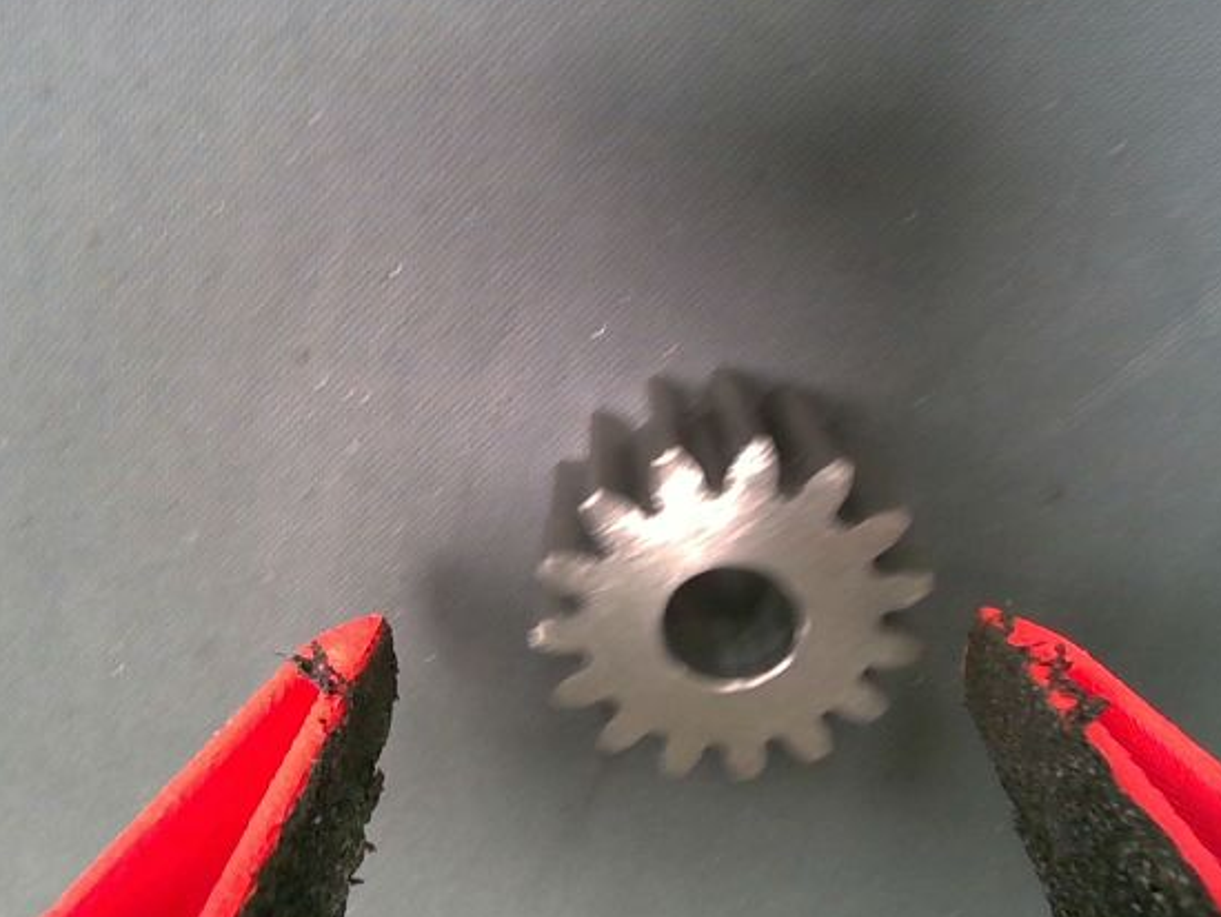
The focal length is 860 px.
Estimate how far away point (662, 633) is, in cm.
9.4
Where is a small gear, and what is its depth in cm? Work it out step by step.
Location: (731, 598)
Edges: (613, 703), (848, 467)
Size in the image = √((848 - 613)² + (703 - 467)²) = 333 px
True size ≈ 3.7 cm
Distance = focal length × true size / size in the image = 860 × 3.7 / 333 = 9.6 cm
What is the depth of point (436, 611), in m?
0.12
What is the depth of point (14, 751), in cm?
12.9
